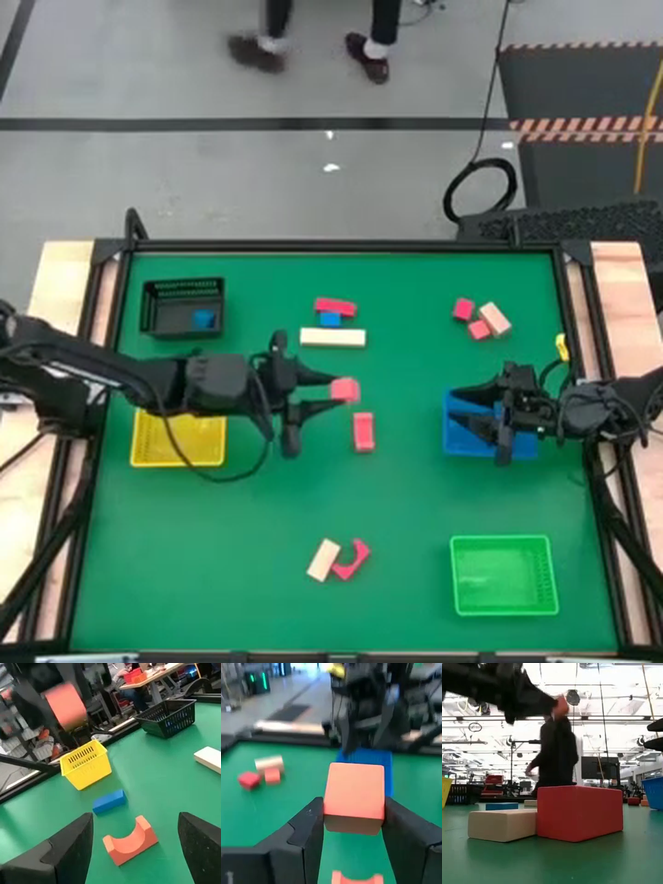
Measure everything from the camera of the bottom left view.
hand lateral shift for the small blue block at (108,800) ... Left by 2.2 cm.
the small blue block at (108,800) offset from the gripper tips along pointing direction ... 25.7 cm.
